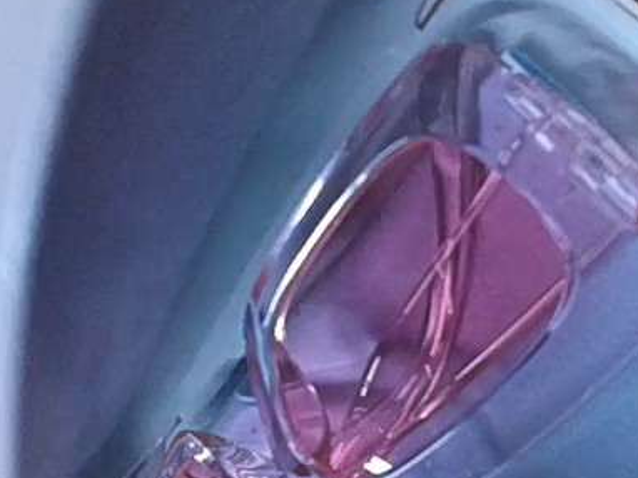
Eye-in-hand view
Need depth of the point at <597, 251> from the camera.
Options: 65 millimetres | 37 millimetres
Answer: 65 millimetres
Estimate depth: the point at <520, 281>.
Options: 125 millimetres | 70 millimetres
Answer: 70 millimetres
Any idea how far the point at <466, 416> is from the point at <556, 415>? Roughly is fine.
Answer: 13 millimetres.
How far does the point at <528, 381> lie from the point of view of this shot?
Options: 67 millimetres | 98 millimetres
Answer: 67 millimetres
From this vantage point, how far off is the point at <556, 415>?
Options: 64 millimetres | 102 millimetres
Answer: 64 millimetres
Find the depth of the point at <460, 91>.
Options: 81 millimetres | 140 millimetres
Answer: 81 millimetres
